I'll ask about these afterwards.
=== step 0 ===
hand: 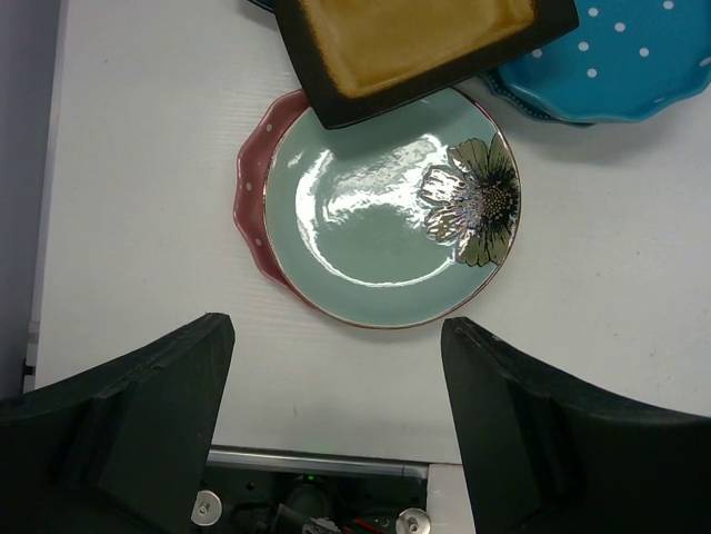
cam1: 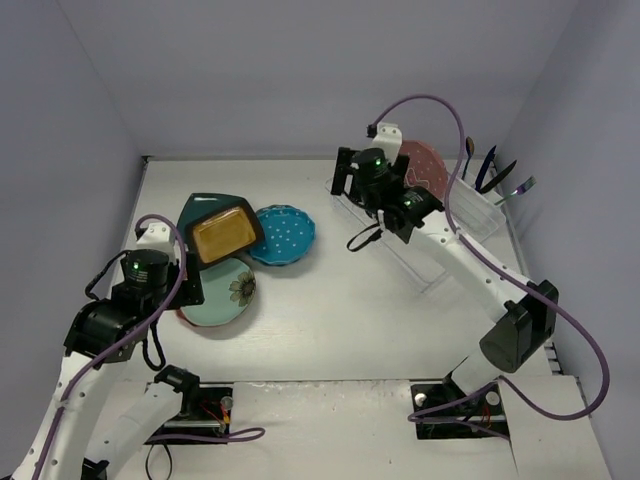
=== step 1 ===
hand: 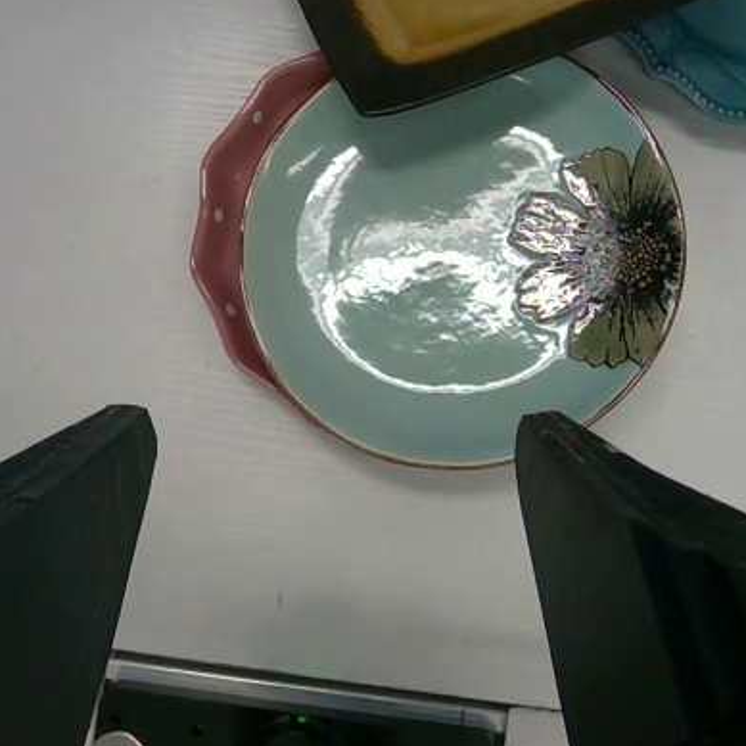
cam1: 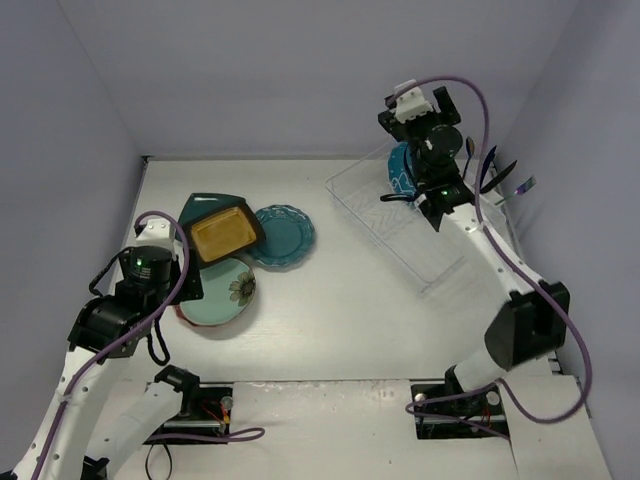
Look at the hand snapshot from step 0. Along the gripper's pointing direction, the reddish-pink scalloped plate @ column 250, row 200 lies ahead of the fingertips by 18 centimetres.
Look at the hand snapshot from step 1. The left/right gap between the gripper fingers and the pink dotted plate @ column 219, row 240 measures 6 centimetres left.
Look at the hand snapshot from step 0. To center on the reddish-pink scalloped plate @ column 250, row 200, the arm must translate left.
